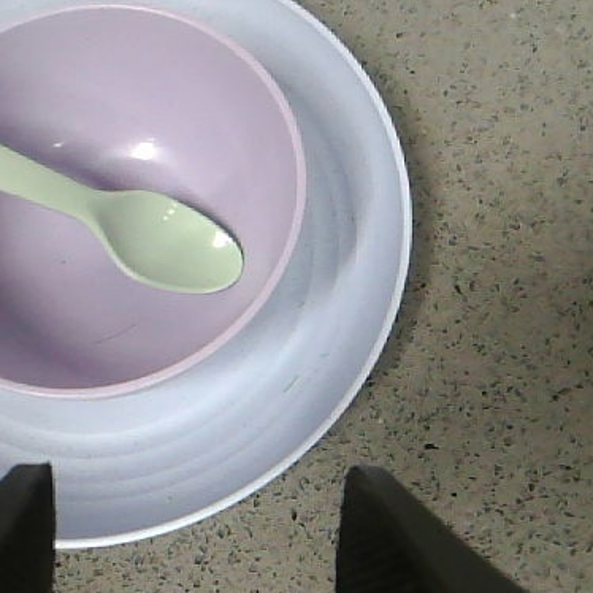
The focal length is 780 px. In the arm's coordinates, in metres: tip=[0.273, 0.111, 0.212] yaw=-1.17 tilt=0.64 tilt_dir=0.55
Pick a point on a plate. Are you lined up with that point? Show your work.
Plate: at (148, 462)
Spot straight below the gripper: (242, 532)
Gap right in the picture ~ -0.029 m
Gap up in the picture ~ 0.021 m
Picture right, in the arm's axes = (cos(yaw), sin(yaw)) = (cos(-1.17), sin(-1.17)) = (0.390, -0.921)
Picture up, in the arm's axes = (-sin(yaw), cos(yaw)) = (0.921, 0.390)
Move = gap right * picture right + gap up * picture up = -0.029 * (0.390, -0.921) + 0.021 * (0.921, 0.390) = (0.008, 0.035) m
New position = tip + move = (0.273, 0.111) + (0.008, 0.035) = (0.281, 0.146) m
Length of the move = sqrt(0.008**2 + 0.035**2) = 0.036 m
Lined up (within 0.02 m)? 0.036 >= 0.02, so no
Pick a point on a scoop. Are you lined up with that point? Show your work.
Scoop: at (165, 244)
Spot straight below the gripper: (242, 532)
Gap right in the picture ~ -0.027 m
Gap up in the picture ~ 0.096 m
Picture right, in the arm's axes = (cos(yaw), sin(yaw)) = (cos(-1.17), sin(-1.17)) = (0.390, -0.921)
Picture up, in the arm's axes = (-sin(yaw), cos(yaw)) = (0.921, 0.390)
Move = gap right * picture right + gap up * picture up = -0.027 * (0.390, -0.921) + 0.096 * (0.921, 0.390) = (0.078, 0.062) m
New position = tip + move = (0.273, 0.111) + (0.078, 0.062) = (0.351, 0.173) m
Length of the move = sqrt(0.078**2 + 0.062**2) = 0.100 m
Lined up (within 0.02 m)? 0.100 >= 0.02, so no
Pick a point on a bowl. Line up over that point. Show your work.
Bowl: at (127, 97)
Spot straight below the gripper: (242, 532)
Gap right in the picture ~ -0.041 m
Gap up in the picture ~ 0.153 m
Picture right, in the arm's axes = (cos(yaw), sin(yaw)) = (cos(-1.17), sin(-1.17)) = (0.390, -0.921)
Picture up, in the arm's axes = (-sin(yaw), cos(yaw)) = (0.921, 0.390)
Move = gap right * picture right + gap up * picture up = -0.041 * (0.390, -0.921) + 0.153 * (0.921, 0.390) = (0.125, 0.097) m
New position = tip + move = (0.273, 0.111) + (0.125, 0.097) = (0.398, 0.208) m
Length of the move = sqrt(0.125**2 + 0.097**2) = 0.158 m
Lined up before the move (within 0.02 m)? 0.158 >= 0.02, so no
